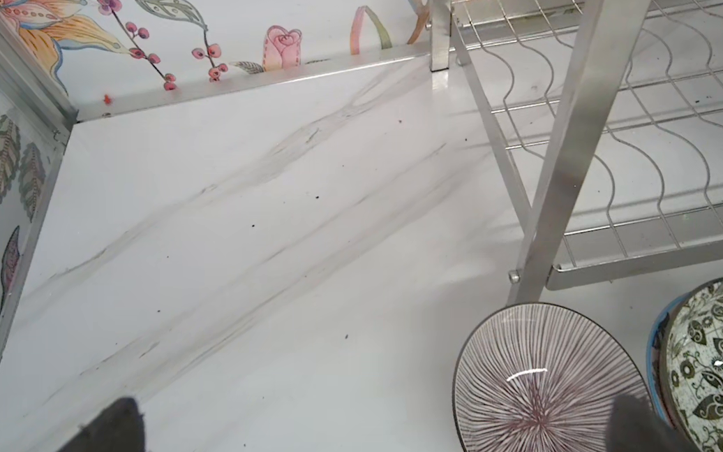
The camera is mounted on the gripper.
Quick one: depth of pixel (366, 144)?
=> Pixel (366, 144) lies at roughly 46.6 cm from the camera.
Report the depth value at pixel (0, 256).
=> The camera is separated from pixel (0, 256) by 49.2 cm.
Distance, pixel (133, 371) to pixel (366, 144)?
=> Measured in 3D, the distance from pixel (133, 371) to pixel (366, 144) is 26.7 cm.
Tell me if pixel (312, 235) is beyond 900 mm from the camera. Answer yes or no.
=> No
